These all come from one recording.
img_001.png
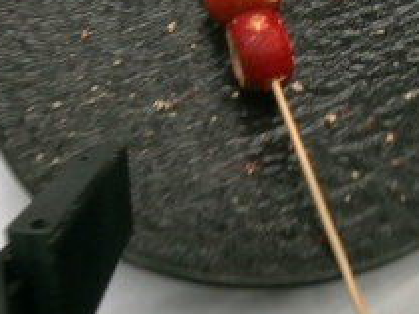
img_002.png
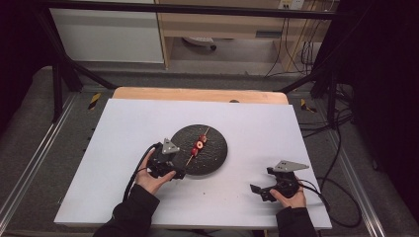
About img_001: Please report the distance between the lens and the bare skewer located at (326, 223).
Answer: about 131 mm
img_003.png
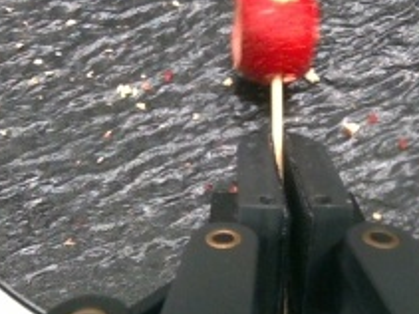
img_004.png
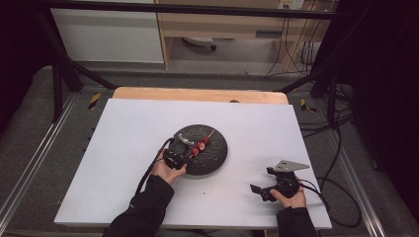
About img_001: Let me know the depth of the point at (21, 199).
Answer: about 163 mm
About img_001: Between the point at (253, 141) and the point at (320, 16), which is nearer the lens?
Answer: the point at (253, 141)
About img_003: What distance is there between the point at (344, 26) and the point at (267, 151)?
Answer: about 54 mm
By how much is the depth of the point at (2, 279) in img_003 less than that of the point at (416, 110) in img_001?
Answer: 54 mm
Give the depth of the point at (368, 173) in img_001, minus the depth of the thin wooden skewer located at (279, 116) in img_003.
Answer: 34 mm
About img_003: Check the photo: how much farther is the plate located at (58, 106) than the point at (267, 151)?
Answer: about 24 mm
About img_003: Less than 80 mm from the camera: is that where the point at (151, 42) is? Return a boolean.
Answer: false
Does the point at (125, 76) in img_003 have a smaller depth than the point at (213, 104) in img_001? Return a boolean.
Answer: true
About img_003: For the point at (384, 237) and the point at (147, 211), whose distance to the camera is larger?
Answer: the point at (147, 211)
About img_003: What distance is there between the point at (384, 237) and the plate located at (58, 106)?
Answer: about 89 mm
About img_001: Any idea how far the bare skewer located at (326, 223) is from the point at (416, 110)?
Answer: about 60 mm
